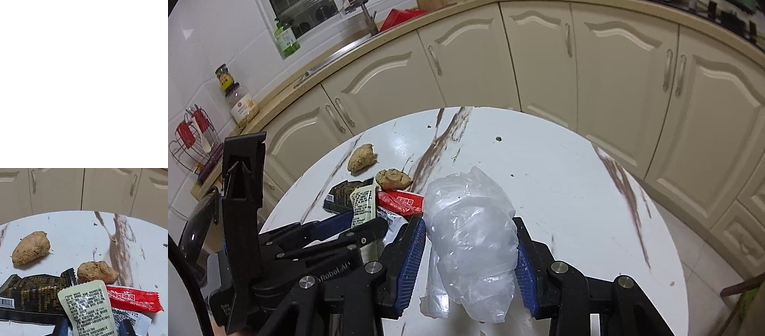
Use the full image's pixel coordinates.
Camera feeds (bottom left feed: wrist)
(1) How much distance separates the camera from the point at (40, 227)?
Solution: 0.24 meters
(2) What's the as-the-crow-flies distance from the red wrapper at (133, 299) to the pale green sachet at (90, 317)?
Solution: 0.04 meters
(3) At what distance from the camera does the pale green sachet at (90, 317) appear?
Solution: 0.11 meters
